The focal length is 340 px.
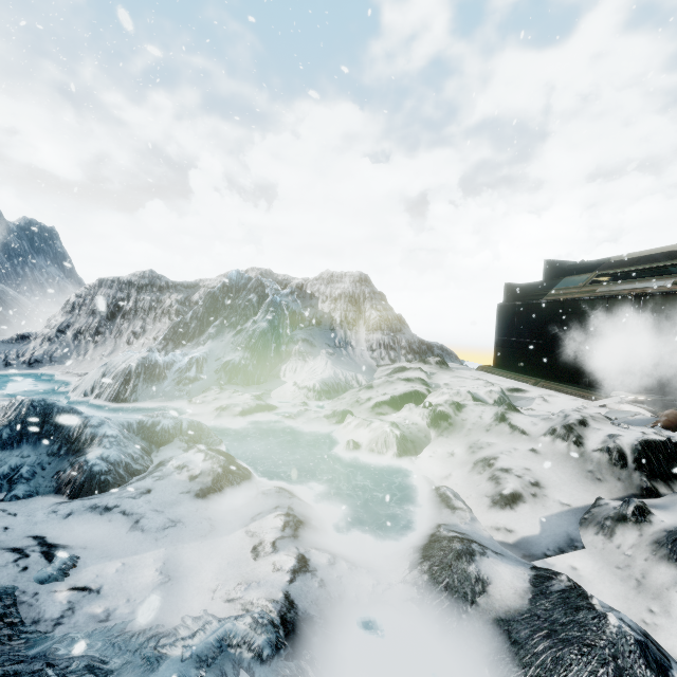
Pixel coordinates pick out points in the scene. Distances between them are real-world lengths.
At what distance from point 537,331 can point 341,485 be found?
967cm

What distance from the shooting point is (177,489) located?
5.13m

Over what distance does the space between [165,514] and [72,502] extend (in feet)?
4.46

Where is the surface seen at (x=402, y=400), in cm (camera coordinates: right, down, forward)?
(179, 173, 945)

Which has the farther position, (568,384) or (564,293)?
(564,293)

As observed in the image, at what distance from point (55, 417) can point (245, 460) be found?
345 centimetres

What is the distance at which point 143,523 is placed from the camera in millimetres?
4348

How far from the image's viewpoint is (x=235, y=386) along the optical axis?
1252 cm

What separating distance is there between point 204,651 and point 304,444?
5402 millimetres

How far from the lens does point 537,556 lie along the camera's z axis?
4.04 metres

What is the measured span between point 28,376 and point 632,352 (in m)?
21.4

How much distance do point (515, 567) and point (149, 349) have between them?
11.7 metres

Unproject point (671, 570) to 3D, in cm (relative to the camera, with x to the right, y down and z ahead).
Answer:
(333, 233, 339)

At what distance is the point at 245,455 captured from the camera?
24.6ft

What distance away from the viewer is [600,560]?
3875 millimetres

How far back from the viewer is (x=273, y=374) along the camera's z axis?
1382 centimetres

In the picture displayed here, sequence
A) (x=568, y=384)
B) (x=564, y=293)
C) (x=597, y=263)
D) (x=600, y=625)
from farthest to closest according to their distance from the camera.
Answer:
(x=597, y=263) → (x=564, y=293) → (x=568, y=384) → (x=600, y=625)

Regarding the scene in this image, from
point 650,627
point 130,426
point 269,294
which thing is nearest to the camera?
point 650,627

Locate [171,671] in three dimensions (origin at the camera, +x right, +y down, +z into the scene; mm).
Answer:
(-1232, 2461, 2504)

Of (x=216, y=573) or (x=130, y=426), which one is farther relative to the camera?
(x=130, y=426)

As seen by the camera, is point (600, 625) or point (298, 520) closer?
point (600, 625)

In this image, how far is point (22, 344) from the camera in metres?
16.0

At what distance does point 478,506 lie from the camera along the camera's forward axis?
5027 millimetres
